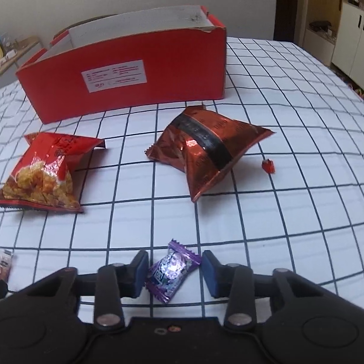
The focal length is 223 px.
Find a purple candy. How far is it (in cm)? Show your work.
Location: (172, 270)
Edge pixels: (157, 261), (183, 281)
Size in the image = sqrt((183 - 157)^2 + (281 - 261)^2) = 33 px
Real size: about 2.3 cm
Depth = focal length * real size / size in the image = 223 * 2.3 / 33 = 15.5 cm
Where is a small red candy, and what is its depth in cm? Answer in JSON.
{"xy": [268, 165], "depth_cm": 20.6}
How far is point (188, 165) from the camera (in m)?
0.17
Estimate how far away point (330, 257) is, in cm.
15.5
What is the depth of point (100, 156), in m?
0.24
